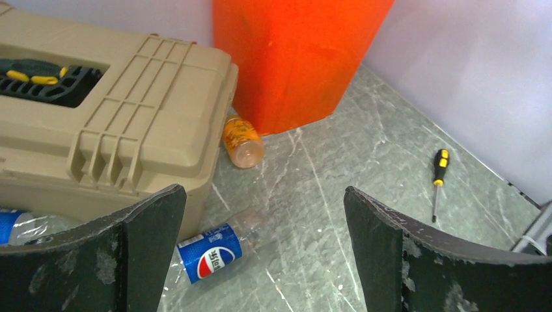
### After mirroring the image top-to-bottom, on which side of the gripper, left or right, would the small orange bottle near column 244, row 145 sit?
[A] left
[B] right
A

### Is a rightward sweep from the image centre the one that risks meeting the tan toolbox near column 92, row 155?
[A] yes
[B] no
B

